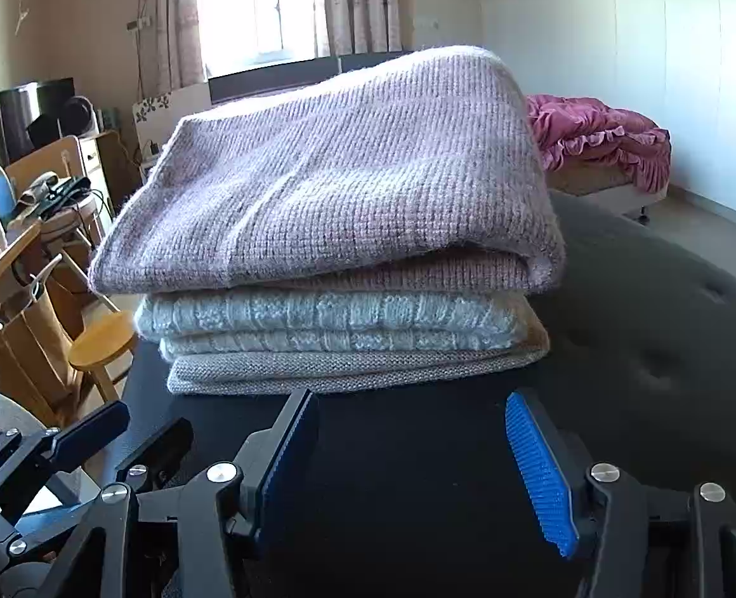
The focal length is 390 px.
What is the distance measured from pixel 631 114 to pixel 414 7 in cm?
214.7

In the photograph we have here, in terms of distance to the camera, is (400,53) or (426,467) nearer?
(426,467)

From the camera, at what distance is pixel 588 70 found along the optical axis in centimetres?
210.6

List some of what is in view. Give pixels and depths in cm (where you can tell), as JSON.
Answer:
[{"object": "mauve knitted sweater", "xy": [340, 189], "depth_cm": 18.2}, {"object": "beige knitted garment", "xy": [353, 367], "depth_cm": 21.6}, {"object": "pink ruffled cover", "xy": [599, 138], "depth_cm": 105.4}, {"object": "white cable-knit sweater", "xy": [327, 320]}]

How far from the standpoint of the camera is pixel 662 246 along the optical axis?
30.8 centimetres

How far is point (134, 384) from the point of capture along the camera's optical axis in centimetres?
25.9

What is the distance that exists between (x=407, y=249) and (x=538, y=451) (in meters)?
0.107

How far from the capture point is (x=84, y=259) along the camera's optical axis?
4.647ft

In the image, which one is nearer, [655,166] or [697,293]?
[697,293]

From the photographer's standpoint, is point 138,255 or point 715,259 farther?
point 715,259

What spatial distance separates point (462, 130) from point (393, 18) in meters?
3.103

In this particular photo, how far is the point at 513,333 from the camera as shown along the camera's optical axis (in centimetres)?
19.9

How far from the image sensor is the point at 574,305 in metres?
0.256

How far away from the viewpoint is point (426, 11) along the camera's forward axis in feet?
8.479

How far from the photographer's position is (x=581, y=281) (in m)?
0.279

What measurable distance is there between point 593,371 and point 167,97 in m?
2.736

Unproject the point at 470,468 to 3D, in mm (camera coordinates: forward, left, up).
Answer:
(167, -47, -80)

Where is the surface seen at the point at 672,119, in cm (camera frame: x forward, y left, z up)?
(167.4, -185.3, 112.4)
